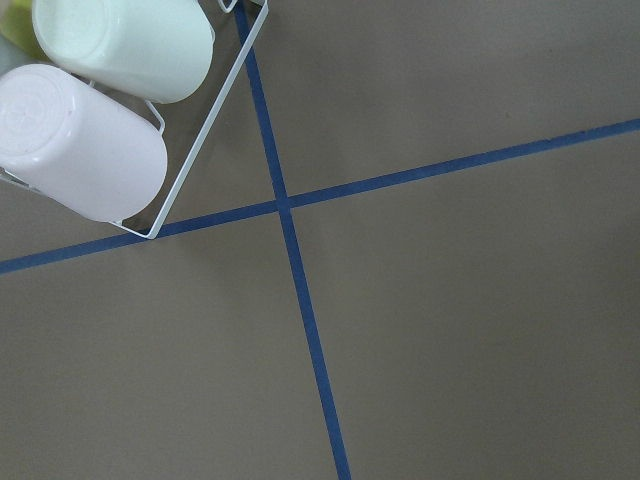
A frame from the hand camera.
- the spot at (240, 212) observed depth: 389 mm
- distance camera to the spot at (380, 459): 372 mm
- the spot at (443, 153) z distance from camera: 396 mm
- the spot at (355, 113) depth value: 398 mm
